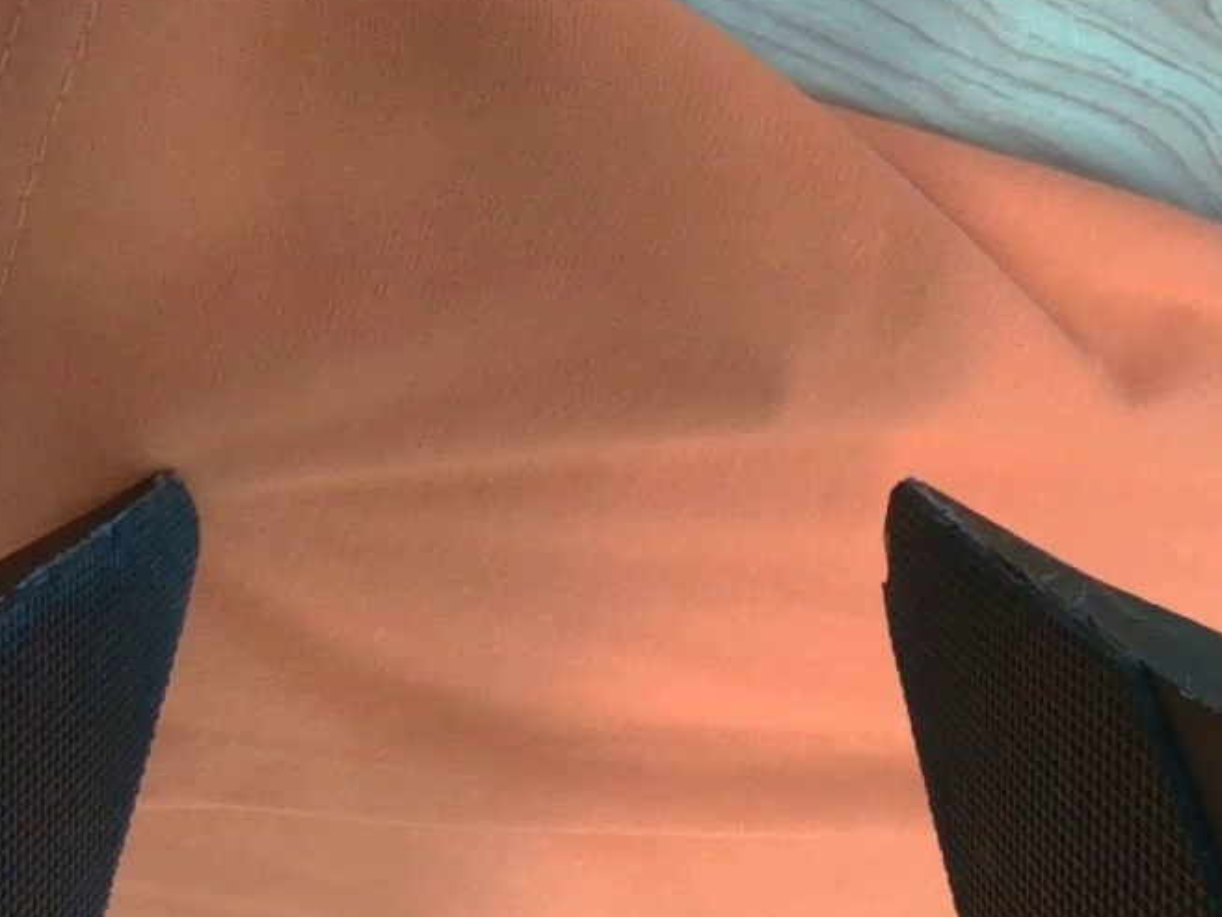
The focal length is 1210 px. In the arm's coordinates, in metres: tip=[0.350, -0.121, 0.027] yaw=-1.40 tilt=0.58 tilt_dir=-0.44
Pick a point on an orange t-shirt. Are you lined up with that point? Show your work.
Orange t-shirt: pixel (246, 179)
Spot straight below the gripper: (494, 453)
Error right in the image ≈ -0.030 m
Error up in the image ≈ 0.040 m
Image right, in the arm's axes = (cos(yaw), sin(yaw)) = (cos(-1.40), sin(-1.40)) = (0.170, -0.985)
Image up, in the arm's axes = (-sin(yaw), cos(yaw)) = (0.985, 0.170)
Move = error right · image right + error up · image up = -0.030 · (0.170, -0.985) + 0.040 · (0.985, 0.170) = (0.034, 0.036) m
New position = tip + move = (0.350, -0.121) + (0.034, 0.036) = (0.384, -0.085) m
Length of the move = √(0.034² + 0.036²) = 0.050 m
Lined up (within 0.02 m)? 0.050 ≥ 0.02, so no
